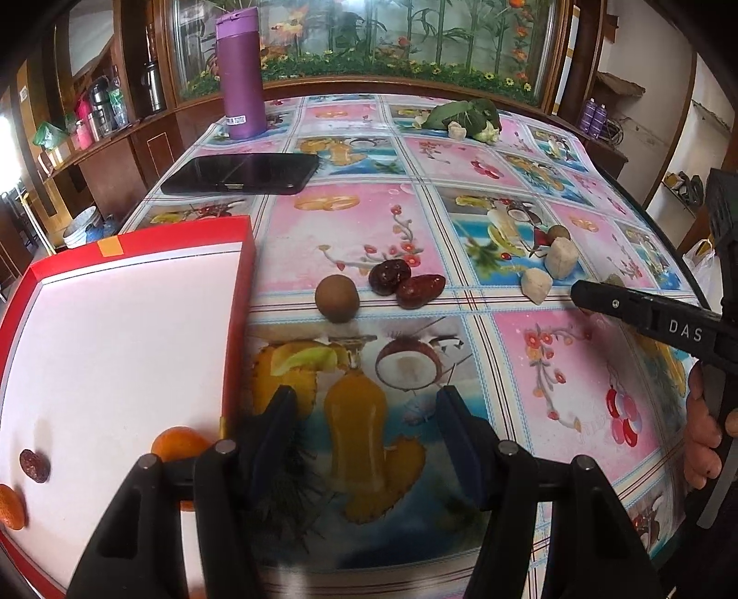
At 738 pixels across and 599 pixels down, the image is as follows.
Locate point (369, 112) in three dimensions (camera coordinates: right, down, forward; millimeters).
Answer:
(8, -351, 391)

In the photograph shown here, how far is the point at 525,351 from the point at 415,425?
0.266ft

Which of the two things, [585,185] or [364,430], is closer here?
[364,430]

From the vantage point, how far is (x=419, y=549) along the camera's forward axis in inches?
3.50

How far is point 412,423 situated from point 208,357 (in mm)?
108

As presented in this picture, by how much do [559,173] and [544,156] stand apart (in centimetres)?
7.1

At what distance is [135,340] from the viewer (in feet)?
0.424

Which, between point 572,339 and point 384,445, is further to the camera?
point 572,339

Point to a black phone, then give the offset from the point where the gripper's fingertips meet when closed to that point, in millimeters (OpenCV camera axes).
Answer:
(240,173), offset (-122, -177, 104)

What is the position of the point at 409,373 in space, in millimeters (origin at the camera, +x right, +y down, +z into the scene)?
(22, 28, 139)

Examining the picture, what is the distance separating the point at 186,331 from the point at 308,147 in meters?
0.271

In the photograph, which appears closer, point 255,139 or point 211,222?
point 211,222

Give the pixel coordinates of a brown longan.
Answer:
(337, 298)

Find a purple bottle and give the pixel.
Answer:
(242, 74)

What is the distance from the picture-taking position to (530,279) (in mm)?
165

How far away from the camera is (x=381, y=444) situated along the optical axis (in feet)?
0.387

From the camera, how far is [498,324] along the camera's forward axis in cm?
15.9

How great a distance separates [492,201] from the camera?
24.1 cm

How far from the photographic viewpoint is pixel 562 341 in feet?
0.500

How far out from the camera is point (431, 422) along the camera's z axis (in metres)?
0.125

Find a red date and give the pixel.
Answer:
(35, 466)
